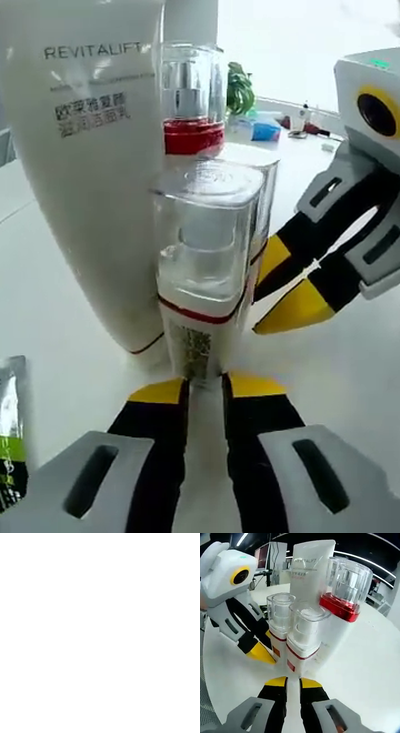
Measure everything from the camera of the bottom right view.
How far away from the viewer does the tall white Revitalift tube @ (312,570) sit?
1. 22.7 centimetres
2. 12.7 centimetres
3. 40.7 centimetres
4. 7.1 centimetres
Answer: 4
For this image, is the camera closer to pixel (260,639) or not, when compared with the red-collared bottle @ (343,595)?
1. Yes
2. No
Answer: 2
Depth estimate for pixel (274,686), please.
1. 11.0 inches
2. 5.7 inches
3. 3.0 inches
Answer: 3
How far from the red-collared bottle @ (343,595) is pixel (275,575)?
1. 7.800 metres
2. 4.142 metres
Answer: 2
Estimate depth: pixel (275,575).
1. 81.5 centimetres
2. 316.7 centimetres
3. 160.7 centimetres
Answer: 2
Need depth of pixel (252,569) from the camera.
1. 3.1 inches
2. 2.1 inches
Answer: 1
